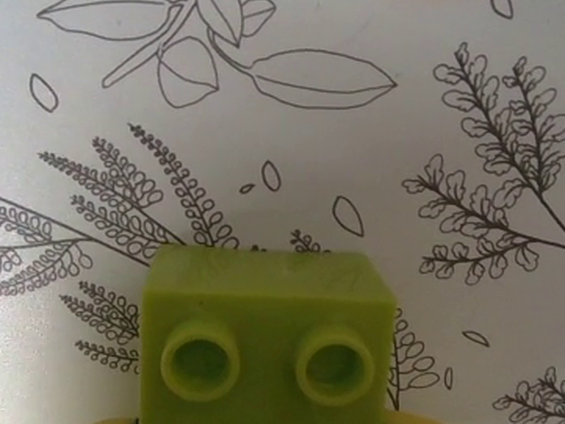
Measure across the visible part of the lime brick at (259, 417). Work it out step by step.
Real size ≈ 3.2 cm
Edge pixels: (140, 415), (384, 421)
Size in the image = √((384 - 140)² + (421 - 415)²) = 244 px
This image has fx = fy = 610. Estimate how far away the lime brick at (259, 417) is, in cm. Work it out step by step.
Distance = focal length · real size / size in the image = 610 · 3.2 / 244 = 8.0 cm
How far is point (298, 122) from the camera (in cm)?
8.8
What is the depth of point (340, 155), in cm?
9.0
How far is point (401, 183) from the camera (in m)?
0.091
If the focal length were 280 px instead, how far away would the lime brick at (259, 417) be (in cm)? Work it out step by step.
Distance = focal length · real size / size in the image = 280 · 3.2 / 244 = 3.7 cm
